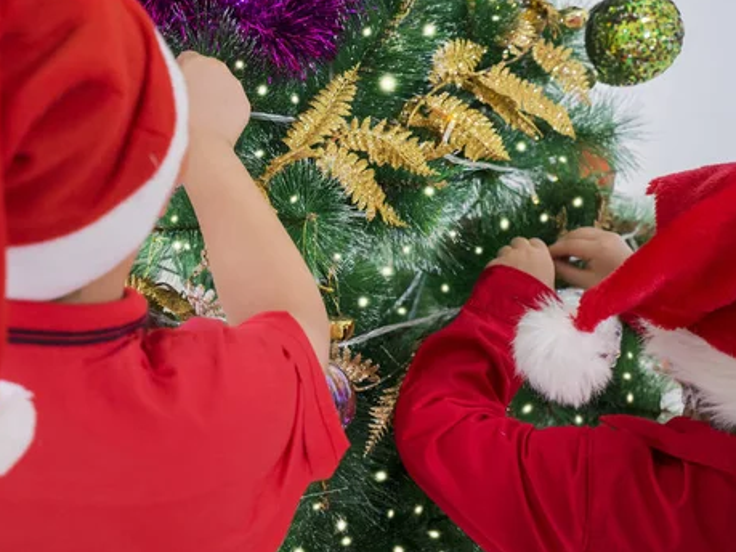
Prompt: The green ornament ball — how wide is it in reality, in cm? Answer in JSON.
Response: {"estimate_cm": 7}

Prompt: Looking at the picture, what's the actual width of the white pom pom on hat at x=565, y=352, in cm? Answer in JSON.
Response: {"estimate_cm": 7}

